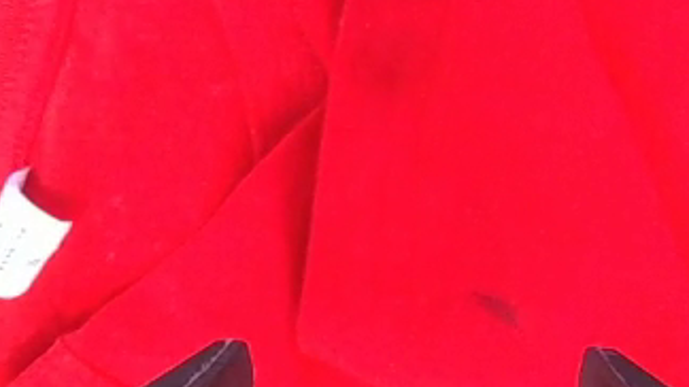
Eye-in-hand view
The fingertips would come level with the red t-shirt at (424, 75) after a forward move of 6.7 cm.
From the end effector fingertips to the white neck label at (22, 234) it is 10.0 cm.
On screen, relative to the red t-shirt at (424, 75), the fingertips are lower.
